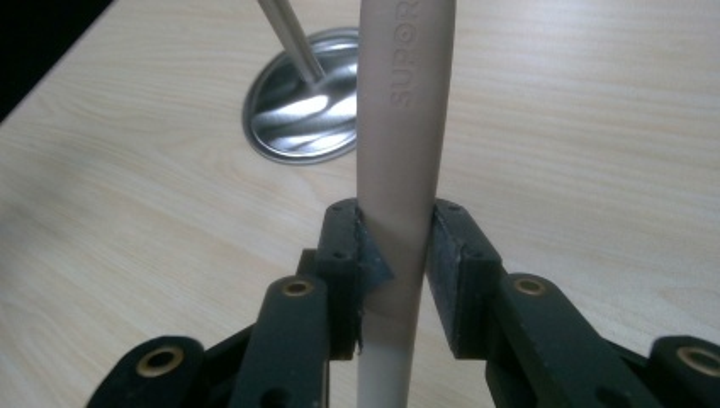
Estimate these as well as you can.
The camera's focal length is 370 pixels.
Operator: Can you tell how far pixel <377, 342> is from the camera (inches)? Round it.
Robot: Around 4 inches.
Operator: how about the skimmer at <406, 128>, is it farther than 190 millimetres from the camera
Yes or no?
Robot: No.
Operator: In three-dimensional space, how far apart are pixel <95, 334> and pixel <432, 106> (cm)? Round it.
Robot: Around 31 centimetres.
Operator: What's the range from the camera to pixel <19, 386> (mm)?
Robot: Around 279 millimetres.
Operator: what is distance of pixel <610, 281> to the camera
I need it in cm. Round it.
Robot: Around 18 centimetres.
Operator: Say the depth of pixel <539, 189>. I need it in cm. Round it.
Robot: Around 21 centimetres.
